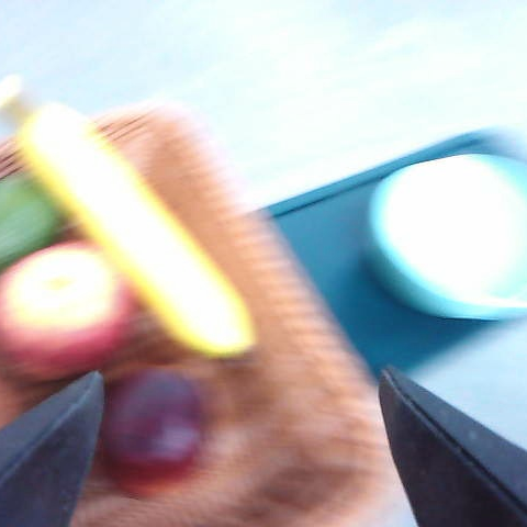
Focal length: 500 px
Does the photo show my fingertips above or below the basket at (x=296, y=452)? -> In the photo, the fingertips are above the basket at (x=296, y=452).
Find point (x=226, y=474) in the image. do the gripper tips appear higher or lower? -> In the image, the gripper tips appear higher than point (x=226, y=474).
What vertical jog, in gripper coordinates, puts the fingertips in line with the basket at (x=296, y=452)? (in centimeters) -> The gripper should go 12.6 cm down.
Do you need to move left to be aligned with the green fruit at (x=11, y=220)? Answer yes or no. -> Yes.
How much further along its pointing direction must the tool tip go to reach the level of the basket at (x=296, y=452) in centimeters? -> That'd be 12.0 cm.
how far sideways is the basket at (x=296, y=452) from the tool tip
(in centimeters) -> 2.9 cm right, roughly.
